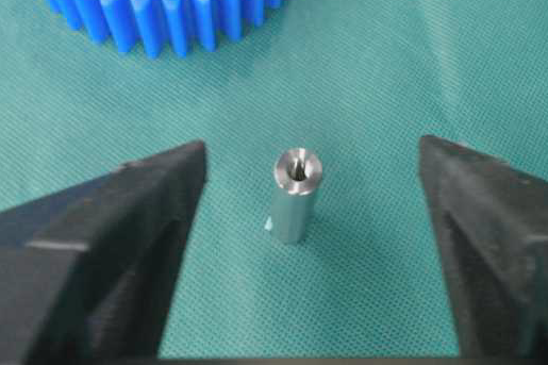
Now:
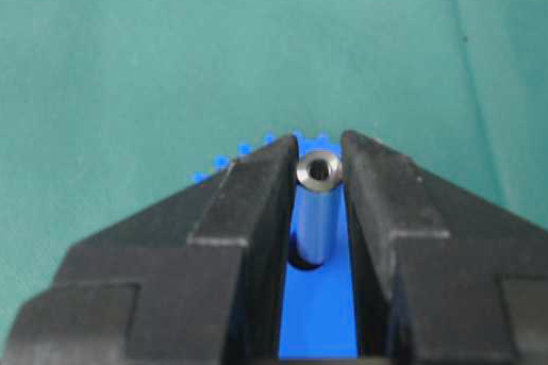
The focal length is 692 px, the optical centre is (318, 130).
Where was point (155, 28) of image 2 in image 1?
out of view
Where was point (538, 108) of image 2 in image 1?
out of view
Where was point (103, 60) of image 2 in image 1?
out of view
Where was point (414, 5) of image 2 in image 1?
out of view
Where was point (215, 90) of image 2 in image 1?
out of view
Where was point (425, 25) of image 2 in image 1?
out of view
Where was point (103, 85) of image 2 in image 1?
out of view
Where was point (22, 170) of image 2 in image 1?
out of view
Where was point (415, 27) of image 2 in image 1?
out of view
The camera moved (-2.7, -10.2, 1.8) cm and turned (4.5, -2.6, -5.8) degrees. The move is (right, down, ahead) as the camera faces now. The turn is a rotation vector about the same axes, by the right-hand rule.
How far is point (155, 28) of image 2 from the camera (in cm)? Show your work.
Match in image 1: out of view, so can't triangulate
Depth ~ 23.2 cm
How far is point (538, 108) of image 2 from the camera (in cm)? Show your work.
Match in image 1: out of view, so can't triangulate
Depth ~ 23.0 cm
